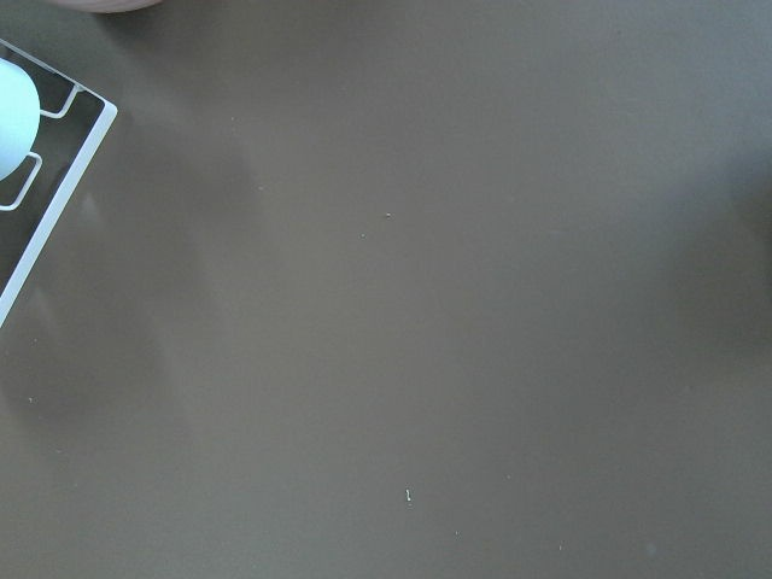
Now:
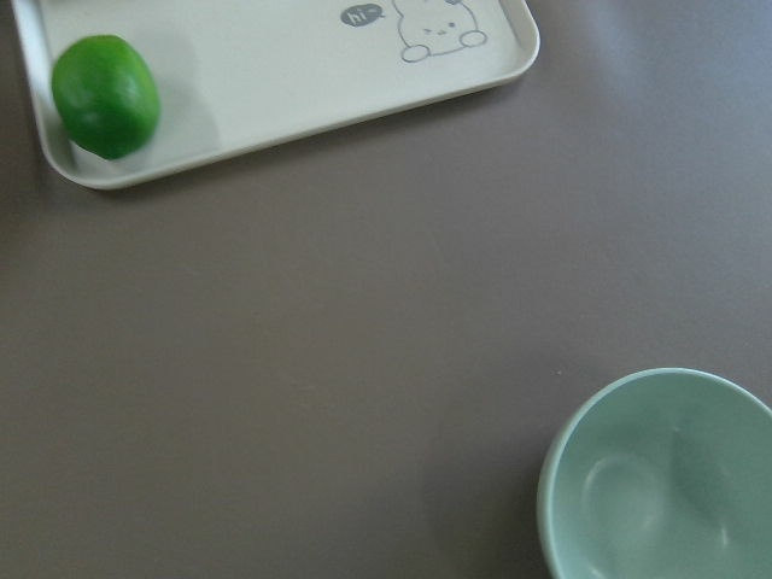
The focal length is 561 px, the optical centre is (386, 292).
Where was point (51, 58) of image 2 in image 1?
out of view
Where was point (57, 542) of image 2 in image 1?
[451, 213]
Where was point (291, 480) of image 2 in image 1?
[618, 168]
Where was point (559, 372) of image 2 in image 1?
out of view
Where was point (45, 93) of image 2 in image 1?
out of view
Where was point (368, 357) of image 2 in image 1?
[677, 70]
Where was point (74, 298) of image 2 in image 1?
[437, 34]
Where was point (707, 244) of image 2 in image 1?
out of view
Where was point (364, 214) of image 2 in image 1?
out of view
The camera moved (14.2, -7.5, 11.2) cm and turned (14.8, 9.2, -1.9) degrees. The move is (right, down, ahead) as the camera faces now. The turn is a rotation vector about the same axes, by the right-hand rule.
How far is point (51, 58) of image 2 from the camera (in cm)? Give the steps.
Match in image 1: out of view, so can't triangulate
Depth ≈ 33.4 cm
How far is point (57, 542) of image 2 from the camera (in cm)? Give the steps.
Match in image 1: (451, 213)
Lens distortion: small
With the camera's turn undone = (451, 213) rotated by (-14.8, -9.2, 1.9) degrees = (360, 360)
Shift in x = 360 - 57 = 303 px
Pixels from centre = 360 - 386 = -26 px
Depth = (focal length * move right - pixels from centre * move ahead) / shift = (561 * 14.2 - (-26) * 11.2) / 303 = (7966.2 - (-291.2)) / 303 = 8257.4 / 303 = 27.3 cm
